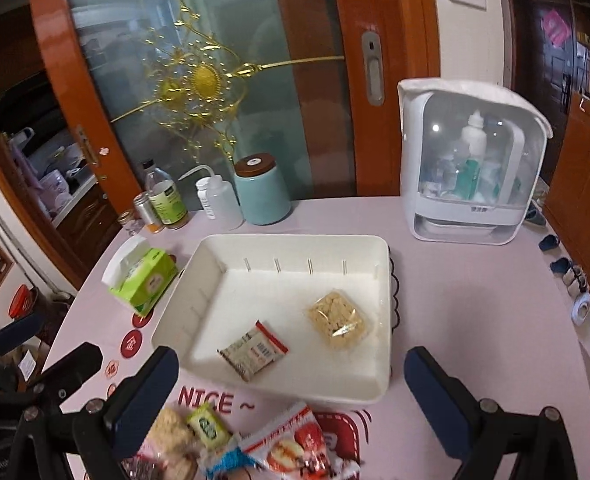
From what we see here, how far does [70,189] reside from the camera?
1141 mm

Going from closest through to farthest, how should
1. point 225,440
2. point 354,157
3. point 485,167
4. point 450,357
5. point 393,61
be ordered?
1. point 225,440
2. point 450,357
3. point 485,167
4. point 393,61
5. point 354,157

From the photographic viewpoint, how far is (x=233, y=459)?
23.9 cm

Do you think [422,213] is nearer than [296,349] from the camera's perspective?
No

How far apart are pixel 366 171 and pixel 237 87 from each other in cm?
35.1

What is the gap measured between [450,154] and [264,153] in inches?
16.33

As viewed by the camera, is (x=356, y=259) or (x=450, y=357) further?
(x=356, y=259)

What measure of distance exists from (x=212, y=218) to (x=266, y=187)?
0.651 ft

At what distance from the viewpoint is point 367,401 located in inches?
8.88

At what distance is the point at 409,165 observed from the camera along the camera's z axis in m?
0.411

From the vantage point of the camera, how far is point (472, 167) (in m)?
0.377

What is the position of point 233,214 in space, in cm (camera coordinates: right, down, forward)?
(-13.8, -5.8, 59.3)

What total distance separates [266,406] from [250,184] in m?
0.406

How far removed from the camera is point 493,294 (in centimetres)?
36.9

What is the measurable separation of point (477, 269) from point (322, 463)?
0.419 metres

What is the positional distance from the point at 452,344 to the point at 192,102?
2.288 feet

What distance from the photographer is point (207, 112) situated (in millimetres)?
547

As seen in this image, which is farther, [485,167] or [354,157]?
[354,157]

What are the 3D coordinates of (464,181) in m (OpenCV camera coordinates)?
(0.296, -0.110, 0.396)

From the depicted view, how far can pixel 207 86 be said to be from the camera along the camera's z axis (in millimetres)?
500

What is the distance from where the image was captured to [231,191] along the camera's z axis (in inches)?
22.35

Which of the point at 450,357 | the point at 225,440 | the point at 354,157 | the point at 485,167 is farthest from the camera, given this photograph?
the point at 354,157

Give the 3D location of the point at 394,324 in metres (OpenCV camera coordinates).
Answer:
(0.153, 0.126, 0.374)
